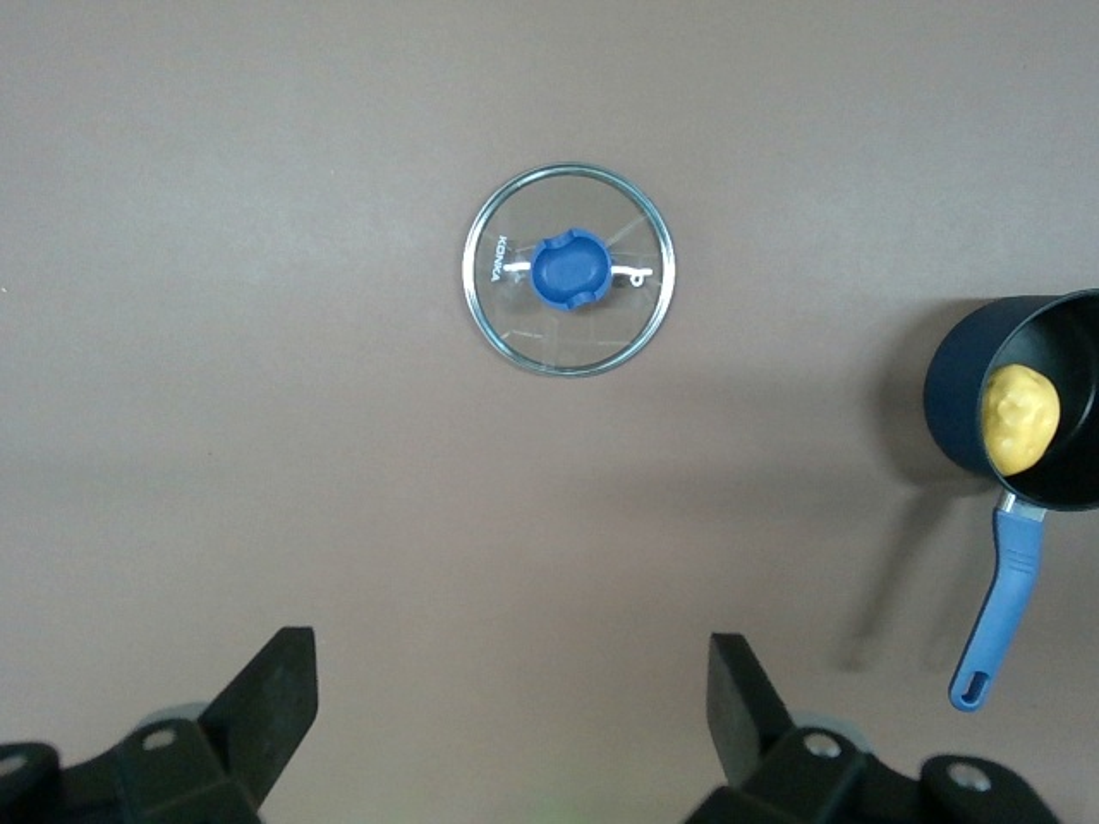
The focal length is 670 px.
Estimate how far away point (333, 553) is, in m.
0.589
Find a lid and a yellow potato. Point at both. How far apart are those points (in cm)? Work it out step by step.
Lid: at (570, 258), depth ≈ 50.1 cm
Yellow potato: at (1020, 404), depth ≈ 51.6 cm
Difference in the image plane ≈ 36.9 cm
Depth difference = 51.6 - 50.1 = 1.5 cm
Total distance = sqrt(difference in the image plane^2 + depth difference^2) = sqrt(36.9^2 + 1.5^2) = 36.9 cm
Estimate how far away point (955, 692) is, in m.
0.530
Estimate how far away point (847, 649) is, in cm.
61.9
